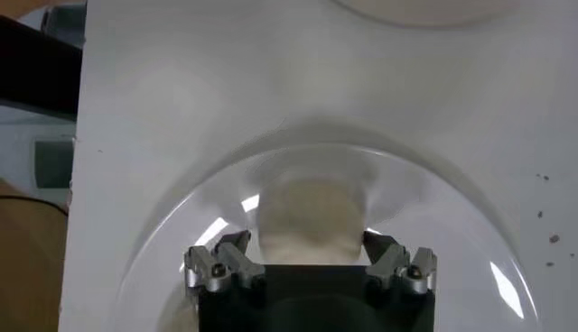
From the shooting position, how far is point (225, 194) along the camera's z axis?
226mm

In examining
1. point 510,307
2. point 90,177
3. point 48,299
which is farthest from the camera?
point 48,299

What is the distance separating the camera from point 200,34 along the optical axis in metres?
0.26

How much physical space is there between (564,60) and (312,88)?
0.724ft

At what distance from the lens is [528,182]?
0.25 meters

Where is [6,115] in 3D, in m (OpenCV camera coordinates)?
(-0.736, -0.132, 0.757)

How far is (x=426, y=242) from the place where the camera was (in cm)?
23.4

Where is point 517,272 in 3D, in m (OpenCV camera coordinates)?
(0.171, 0.081, 0.223)

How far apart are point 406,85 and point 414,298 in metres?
0.18

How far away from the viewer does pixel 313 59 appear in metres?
0.26

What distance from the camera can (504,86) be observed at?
10.00 inches

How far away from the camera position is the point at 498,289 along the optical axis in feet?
0.74

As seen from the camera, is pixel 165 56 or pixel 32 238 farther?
pixel 32 238

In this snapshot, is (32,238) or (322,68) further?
(32,238)

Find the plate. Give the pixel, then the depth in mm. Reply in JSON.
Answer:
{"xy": [433, 207], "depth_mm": 229}

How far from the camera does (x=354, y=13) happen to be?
262 millimetres

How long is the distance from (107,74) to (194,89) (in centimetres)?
8.0

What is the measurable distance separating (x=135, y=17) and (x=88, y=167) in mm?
140
